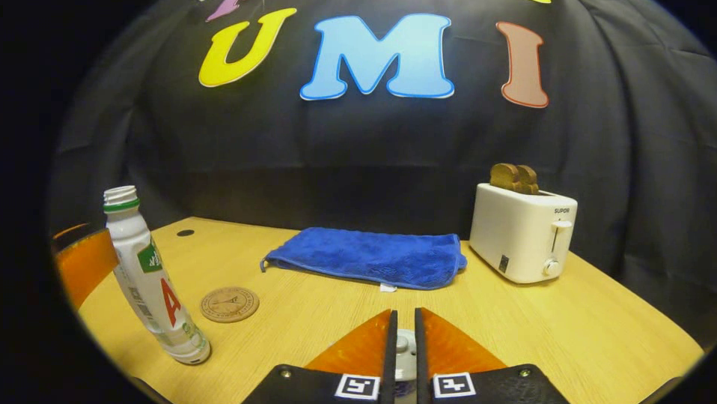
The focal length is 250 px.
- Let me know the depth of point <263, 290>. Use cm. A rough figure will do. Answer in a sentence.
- By my estimate, point <263, 290> is 33 centimetres from the camera.
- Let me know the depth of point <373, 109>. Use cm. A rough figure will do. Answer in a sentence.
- By my estimate, point <373, 109> is 53 centimetres from the camera.
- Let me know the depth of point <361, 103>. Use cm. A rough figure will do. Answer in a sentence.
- By my estimate, point <361, 103> is 53 centimetres from the camera.
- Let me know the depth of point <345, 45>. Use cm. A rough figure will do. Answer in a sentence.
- By my estimate, point <345, 45> is 51 centimetres from the camera.
